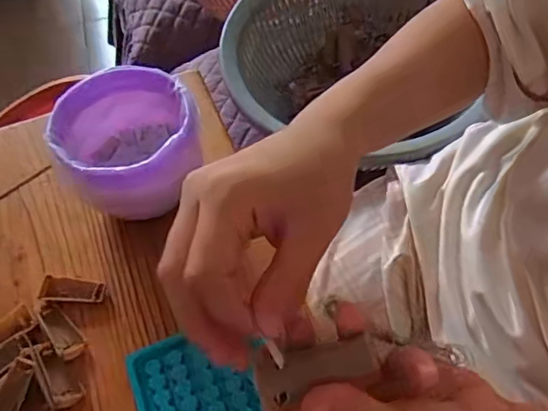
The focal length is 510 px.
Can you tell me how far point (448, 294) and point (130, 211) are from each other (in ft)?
0.817

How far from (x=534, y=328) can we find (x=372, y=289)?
124mm

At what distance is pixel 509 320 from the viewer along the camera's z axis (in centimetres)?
32.4

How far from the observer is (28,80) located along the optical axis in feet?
4.794

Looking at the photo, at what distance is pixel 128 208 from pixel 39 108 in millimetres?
515

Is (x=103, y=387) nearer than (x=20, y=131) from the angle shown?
Yes

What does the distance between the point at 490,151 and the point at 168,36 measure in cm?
55.4

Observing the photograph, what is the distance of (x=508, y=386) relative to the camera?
33.2 cm

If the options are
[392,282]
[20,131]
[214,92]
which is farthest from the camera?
[214,92]

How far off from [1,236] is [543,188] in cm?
41.2

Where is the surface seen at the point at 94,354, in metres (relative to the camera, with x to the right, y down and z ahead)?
(-0.130, 0.108, 0.368)

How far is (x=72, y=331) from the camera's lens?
377 millimetres

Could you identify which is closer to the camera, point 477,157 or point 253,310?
point 253,310

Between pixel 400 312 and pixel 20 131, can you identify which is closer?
pixel 400 312

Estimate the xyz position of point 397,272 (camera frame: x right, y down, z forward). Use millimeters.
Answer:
(95, 51, 392)

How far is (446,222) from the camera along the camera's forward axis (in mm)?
385

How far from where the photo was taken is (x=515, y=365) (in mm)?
325

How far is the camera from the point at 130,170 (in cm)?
36.1

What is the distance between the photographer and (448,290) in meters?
0.377

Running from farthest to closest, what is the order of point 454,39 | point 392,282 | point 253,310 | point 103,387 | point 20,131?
point 20,131 > point 392,282 > point 103,387 > point 454,39 > point 253,310

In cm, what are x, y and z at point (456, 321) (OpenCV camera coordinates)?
(13.3, 8.4, 37.0)

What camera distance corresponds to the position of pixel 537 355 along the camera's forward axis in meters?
0.311

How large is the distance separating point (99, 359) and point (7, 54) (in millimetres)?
1320
